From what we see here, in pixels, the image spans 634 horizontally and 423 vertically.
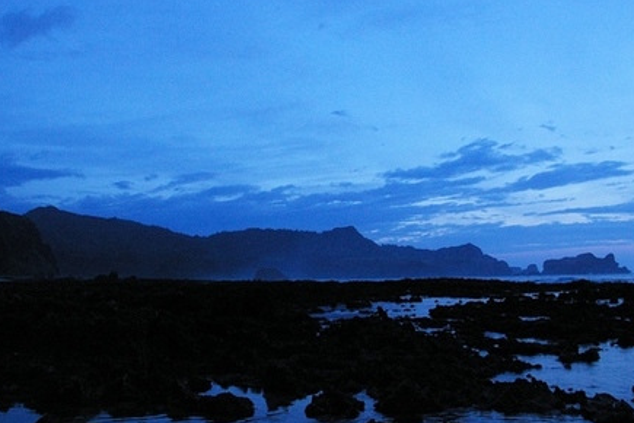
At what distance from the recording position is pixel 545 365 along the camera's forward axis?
1804 centimetres

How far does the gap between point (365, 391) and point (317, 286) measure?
1719 inches

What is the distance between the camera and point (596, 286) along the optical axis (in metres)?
67.4

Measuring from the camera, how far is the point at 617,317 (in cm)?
3323

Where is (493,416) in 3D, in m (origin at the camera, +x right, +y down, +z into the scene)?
(3.13, 3.64, 11.60)

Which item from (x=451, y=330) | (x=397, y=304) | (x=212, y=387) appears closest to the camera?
(x=212, y=387)

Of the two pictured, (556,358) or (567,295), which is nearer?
(556,358)

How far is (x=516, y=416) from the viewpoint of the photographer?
1156cm

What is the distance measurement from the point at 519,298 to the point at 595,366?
89.9 feet

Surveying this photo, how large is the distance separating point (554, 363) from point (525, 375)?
272cm

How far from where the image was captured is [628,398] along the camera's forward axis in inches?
532

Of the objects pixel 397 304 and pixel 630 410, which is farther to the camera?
pixel 397 304

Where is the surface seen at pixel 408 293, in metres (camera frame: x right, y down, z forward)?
(8.38, 7.54, 59.19)

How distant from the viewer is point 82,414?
1140 centimetres

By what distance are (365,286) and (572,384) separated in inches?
1988

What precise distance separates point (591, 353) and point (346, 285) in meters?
50.0

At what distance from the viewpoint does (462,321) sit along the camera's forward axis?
1178 inches

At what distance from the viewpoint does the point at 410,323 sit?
2712cm

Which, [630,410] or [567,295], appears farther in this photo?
[567,295]

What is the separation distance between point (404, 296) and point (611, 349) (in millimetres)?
33842

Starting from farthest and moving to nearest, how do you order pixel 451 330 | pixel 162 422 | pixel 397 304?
pixel 397 304
pixel 451 330
pixel 162 422

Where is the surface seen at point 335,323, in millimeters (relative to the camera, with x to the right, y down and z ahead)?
(784, 4630, 26887)

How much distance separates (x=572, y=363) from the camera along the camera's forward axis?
60.1ft
